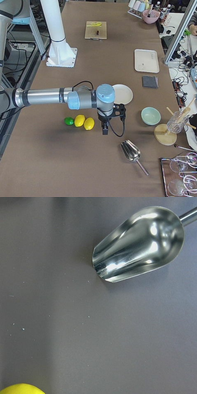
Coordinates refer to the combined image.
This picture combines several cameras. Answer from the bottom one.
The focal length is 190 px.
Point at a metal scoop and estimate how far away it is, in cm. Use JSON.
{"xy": [138, 243], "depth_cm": 31.6}
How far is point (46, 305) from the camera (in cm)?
34.0
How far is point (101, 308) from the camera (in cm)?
34.1
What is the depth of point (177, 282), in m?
0.343
